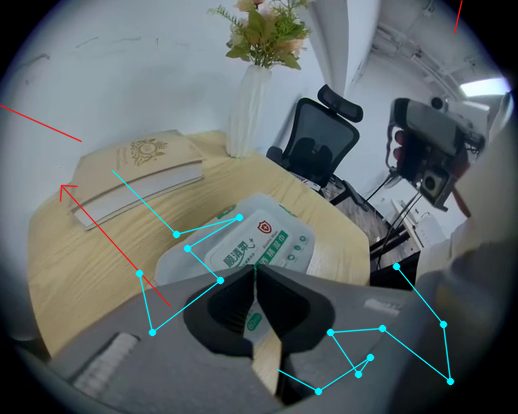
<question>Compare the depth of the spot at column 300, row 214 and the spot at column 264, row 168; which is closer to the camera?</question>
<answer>The spot at column 300, row 214</answer>
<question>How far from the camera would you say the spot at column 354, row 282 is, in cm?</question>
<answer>Approx. 18.0 centimeters</answer>
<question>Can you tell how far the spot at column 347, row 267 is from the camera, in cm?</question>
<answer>Approx. 19.8 centimeters</answer>
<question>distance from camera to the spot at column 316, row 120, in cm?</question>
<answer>Approx. 72.3 centimeters</answer>
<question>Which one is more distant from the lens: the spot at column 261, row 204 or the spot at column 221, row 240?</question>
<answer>The spot at column 261, row 204</answer>
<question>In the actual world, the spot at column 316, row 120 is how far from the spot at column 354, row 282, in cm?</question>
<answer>Approx. 96.7 centimeters</answer>
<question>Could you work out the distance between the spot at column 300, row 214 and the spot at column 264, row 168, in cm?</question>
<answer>Approx. 15.3 centimeters</answer>
